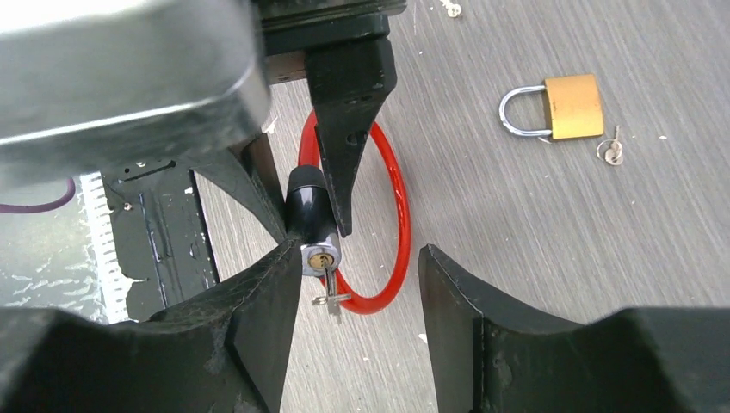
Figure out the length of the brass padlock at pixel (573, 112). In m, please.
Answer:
About 0.101 meters
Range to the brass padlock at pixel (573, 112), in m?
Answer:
About 0.377 meters
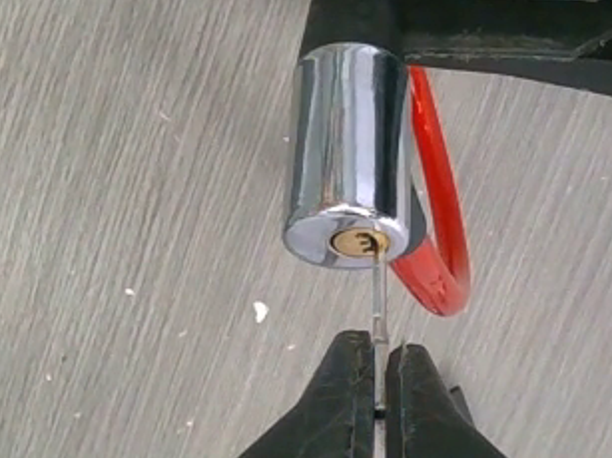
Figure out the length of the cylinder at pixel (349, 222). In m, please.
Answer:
About 0.045 meters
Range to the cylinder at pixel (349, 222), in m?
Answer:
About 0.160 meters
